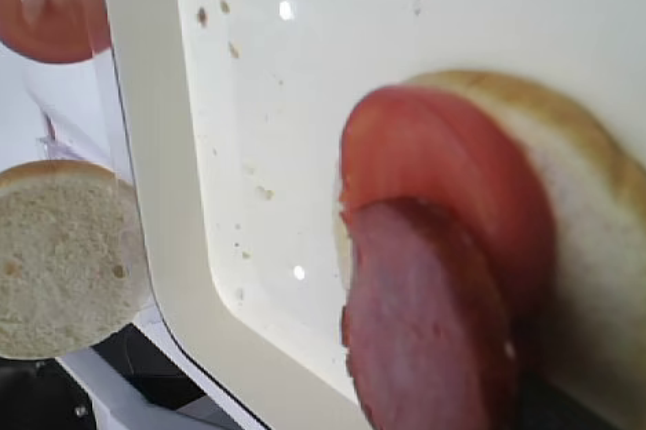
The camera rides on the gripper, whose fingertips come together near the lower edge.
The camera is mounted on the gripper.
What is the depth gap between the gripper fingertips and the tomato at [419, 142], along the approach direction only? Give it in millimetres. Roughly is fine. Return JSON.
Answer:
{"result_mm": 33}
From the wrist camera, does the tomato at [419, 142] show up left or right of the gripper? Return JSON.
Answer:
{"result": "right"}
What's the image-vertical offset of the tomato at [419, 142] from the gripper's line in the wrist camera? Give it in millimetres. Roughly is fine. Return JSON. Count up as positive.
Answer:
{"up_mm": 42}
